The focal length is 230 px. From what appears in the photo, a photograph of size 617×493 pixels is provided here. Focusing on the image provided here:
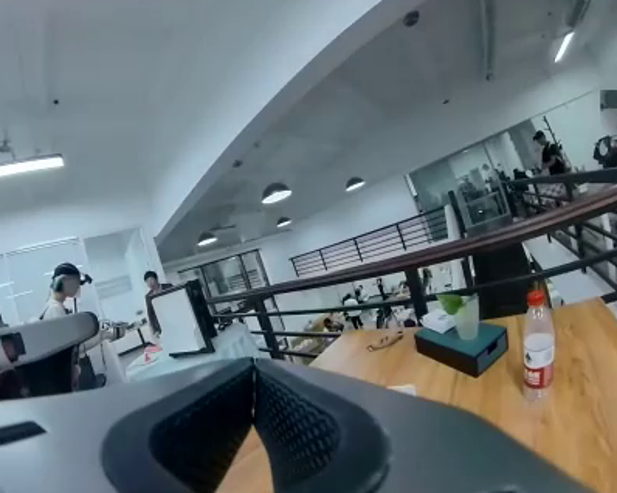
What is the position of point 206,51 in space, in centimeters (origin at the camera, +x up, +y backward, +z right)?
(185.0, -168.1, -86.0)

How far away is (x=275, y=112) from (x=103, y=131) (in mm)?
2874

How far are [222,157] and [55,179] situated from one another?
2.998 meters

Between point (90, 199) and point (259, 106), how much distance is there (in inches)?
124.88

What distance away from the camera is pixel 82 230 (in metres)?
2.420

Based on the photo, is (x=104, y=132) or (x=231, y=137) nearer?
(x=231, y=137)

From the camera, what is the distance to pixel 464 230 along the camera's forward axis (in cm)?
588.6

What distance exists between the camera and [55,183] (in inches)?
85.03

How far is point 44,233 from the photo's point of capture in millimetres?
1984

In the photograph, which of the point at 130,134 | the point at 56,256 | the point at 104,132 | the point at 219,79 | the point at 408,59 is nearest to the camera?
the point at 219,79

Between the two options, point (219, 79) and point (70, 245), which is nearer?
point (219, 79)

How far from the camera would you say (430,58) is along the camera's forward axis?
346.4cm

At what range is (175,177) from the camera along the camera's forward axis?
8.052 ft

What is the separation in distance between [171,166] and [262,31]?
193.8cm

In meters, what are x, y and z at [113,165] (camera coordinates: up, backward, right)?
(1.386, -2.898, -3.126)

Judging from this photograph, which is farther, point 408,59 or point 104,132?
point 408,59

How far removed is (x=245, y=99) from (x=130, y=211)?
2836mm

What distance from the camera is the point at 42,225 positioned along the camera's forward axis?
198.6 centimetres

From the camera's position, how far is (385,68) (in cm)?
357.9

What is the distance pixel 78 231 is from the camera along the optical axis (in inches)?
93.09

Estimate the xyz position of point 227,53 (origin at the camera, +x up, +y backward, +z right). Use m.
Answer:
(1.625, -1.545, -0.601)

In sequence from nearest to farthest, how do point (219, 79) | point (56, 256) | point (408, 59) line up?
point (219, 79)
point (56, 256)
point (408, 59)

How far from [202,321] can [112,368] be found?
2.496m
